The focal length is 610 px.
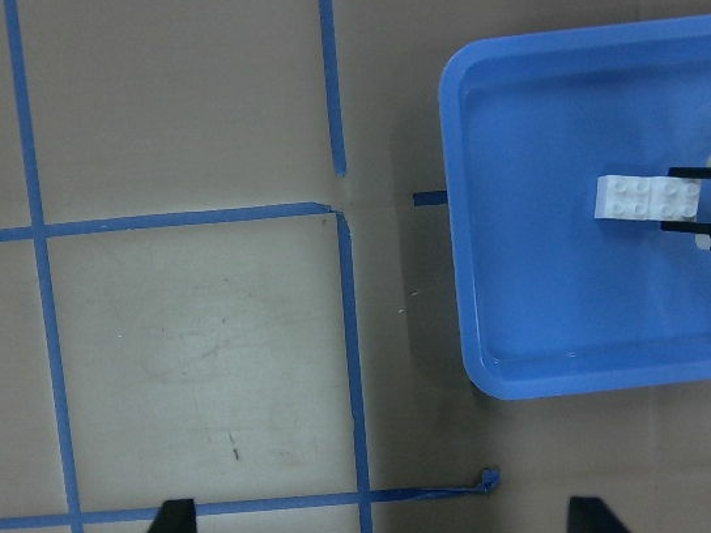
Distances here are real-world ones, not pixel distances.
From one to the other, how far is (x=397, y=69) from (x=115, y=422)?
1.182 ft

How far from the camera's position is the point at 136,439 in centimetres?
48.7

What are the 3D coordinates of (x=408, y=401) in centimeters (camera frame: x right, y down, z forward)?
(4.3, 11.0, 48.9)

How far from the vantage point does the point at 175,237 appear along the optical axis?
47.7 centimetres

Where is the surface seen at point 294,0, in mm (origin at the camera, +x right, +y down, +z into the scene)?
(-46, -202, 467)

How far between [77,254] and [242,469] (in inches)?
8.61

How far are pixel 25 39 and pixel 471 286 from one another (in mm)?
390

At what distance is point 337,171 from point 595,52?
0.677ft

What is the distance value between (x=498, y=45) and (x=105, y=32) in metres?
0.296

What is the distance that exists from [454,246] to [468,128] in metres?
0.096

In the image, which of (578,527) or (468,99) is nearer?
(578,527)

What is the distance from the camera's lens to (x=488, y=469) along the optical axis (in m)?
0.493

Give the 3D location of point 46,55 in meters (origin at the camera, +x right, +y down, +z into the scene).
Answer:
(-0.238, -0.163, 0.466)

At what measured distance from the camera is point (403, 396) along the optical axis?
0.489 m

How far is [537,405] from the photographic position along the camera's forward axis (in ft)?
1.613

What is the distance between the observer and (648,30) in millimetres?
440

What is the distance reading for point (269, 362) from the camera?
48.5 cm

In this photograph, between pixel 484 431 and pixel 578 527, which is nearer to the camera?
pixel 578 527

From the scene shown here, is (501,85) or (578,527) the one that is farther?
(501,85)

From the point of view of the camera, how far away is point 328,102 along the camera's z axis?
0.473 metres

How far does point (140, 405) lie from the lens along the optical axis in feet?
1.592
